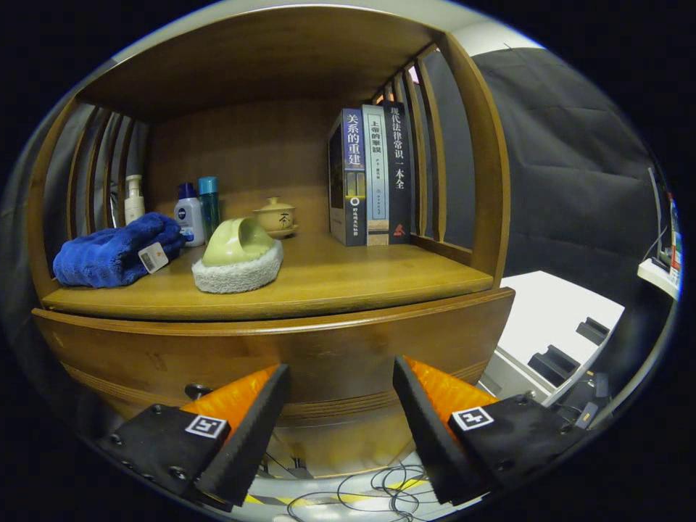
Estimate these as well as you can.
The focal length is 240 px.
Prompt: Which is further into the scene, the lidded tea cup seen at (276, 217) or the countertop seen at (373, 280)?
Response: the lidded tea cup

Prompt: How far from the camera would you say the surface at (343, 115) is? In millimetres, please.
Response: 302 mm

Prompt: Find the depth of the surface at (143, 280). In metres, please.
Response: 0.205 m

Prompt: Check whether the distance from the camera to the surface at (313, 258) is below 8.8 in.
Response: no

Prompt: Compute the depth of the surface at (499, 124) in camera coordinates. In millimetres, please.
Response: 154 mm

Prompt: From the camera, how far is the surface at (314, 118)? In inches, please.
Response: 18.0 in

